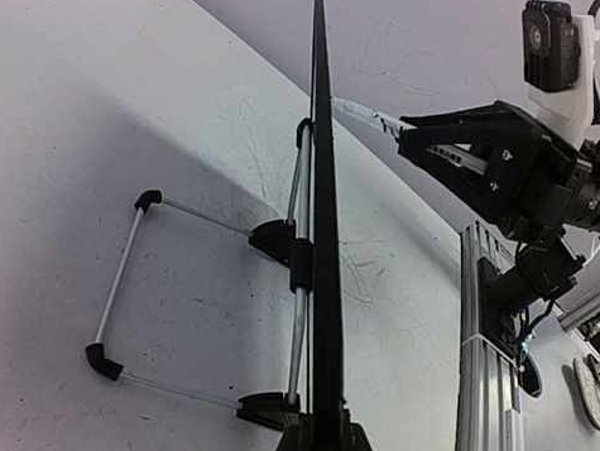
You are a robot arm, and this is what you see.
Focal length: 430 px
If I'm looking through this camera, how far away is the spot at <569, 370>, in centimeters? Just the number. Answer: 65.5
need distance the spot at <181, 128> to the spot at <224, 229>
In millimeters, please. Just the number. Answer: 131
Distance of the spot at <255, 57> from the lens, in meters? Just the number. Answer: 0.676
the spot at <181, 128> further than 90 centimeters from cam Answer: nope
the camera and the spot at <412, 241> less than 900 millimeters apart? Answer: yep
